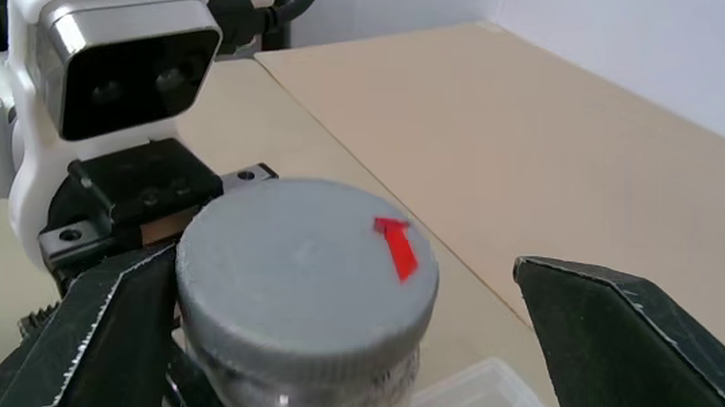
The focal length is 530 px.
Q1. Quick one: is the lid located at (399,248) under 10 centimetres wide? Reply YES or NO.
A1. YES

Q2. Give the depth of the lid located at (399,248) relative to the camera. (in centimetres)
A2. around 10.0 centimetres

